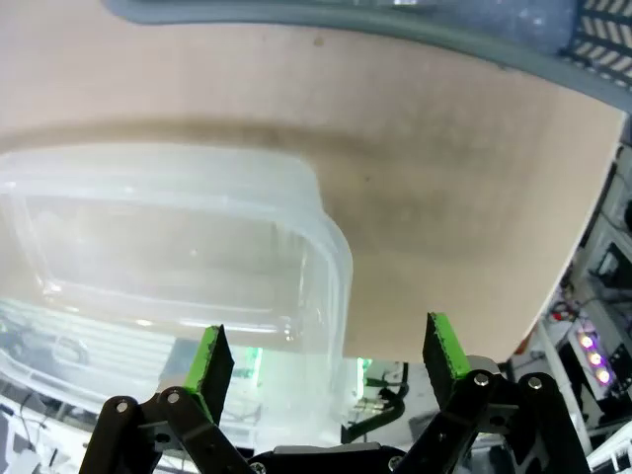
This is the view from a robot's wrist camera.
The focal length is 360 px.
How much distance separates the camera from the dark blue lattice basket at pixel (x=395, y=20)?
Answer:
16.6 centimetres
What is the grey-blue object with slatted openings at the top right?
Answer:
It looks like a plastic basket.
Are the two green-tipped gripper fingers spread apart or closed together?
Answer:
Spread apart
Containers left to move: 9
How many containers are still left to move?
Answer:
9 containers
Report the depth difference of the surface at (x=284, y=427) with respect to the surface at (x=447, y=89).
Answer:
17.6 centimetres
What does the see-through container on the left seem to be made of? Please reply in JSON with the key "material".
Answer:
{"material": "plastic"}
